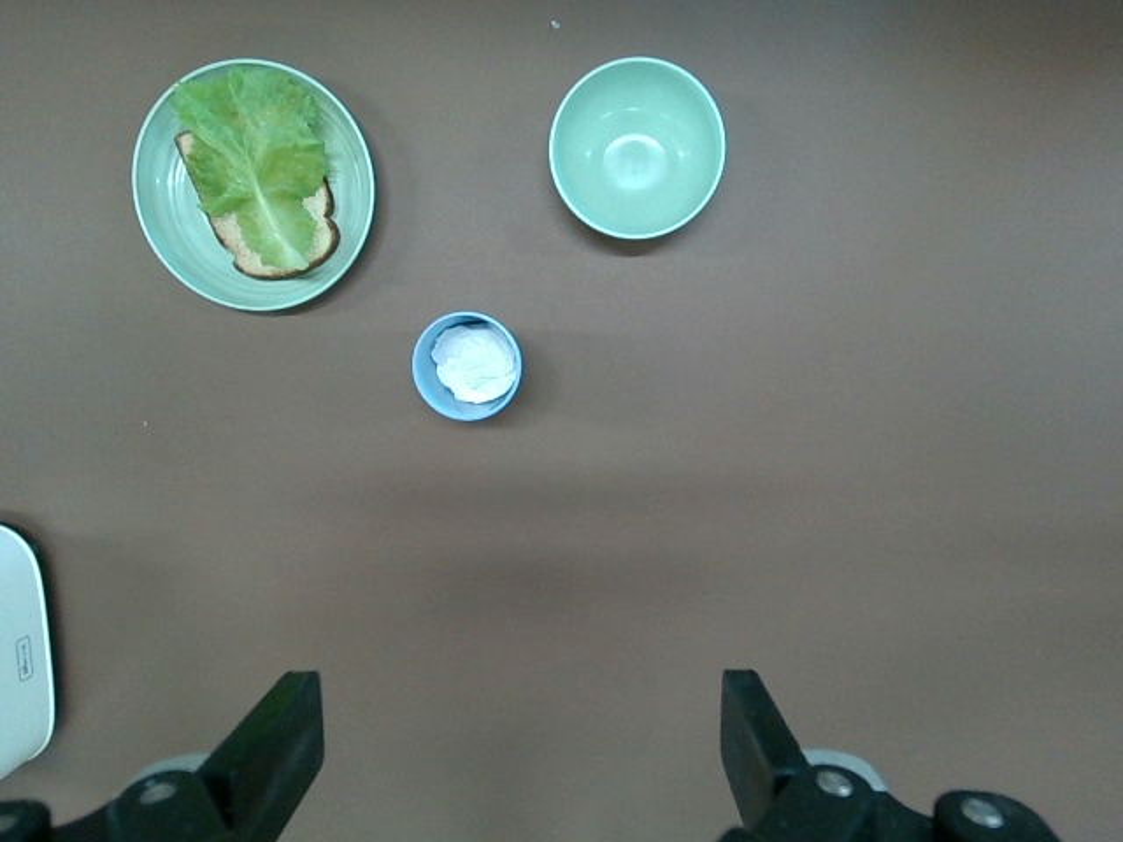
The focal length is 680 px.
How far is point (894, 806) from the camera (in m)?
0.105
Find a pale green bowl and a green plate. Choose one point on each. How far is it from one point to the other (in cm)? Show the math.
Pale green bowl: at (636, 144), depth ~ 55.7 cm
Green plate: at (155, 211), depth ~ 56.2 cm
Difference in the image plane ~ 40.3 cm
Depth difference = 56.2 - 55.7 = 0.5 cm
Distance = sqrt(difference in the image plane**2 + depth difference**2) = sqrt(40.3**2 + 0.5**2) = 40.3 cm
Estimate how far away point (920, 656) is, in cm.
62.6
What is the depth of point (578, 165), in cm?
55.1
